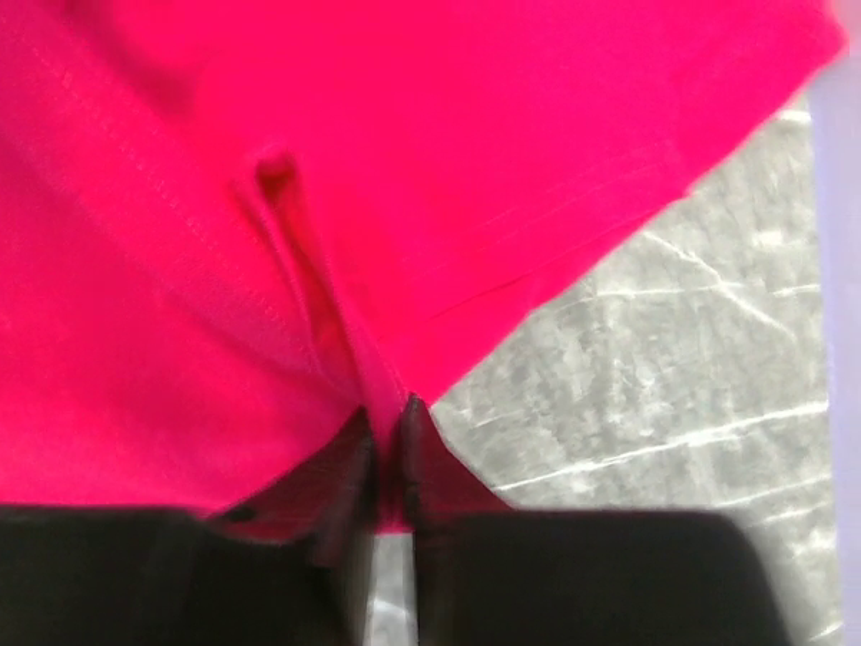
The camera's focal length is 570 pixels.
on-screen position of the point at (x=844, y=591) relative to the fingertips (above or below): Below.
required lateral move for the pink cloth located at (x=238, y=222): Left.
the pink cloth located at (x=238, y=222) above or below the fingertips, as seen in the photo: Above.
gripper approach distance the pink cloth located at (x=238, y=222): 2 inches.
